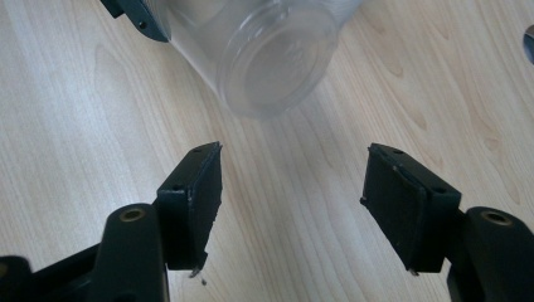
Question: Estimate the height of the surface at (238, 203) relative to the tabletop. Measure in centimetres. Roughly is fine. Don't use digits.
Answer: Zero centimetres

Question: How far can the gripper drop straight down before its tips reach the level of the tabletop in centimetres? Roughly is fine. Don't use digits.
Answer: Ten centimetres

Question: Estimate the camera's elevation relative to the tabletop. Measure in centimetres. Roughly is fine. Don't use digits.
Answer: Twenty centimetres

